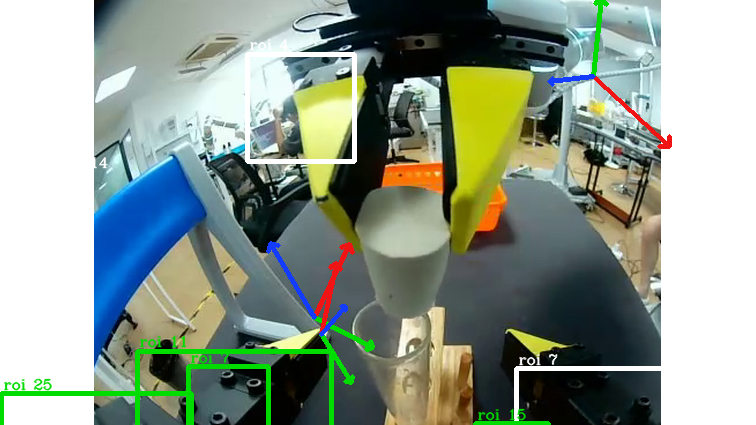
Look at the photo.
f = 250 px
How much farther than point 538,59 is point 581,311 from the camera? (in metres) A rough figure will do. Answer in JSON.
{"value_m": 0.14}
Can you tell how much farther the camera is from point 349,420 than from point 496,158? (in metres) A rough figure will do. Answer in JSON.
{"value_m": 0.12}
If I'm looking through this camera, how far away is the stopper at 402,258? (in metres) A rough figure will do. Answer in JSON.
{"value_m": 0.06}
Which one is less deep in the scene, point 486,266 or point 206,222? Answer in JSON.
{"value": "point 206,222"}
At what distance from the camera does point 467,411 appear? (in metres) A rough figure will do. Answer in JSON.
{"value_m": 0.16}
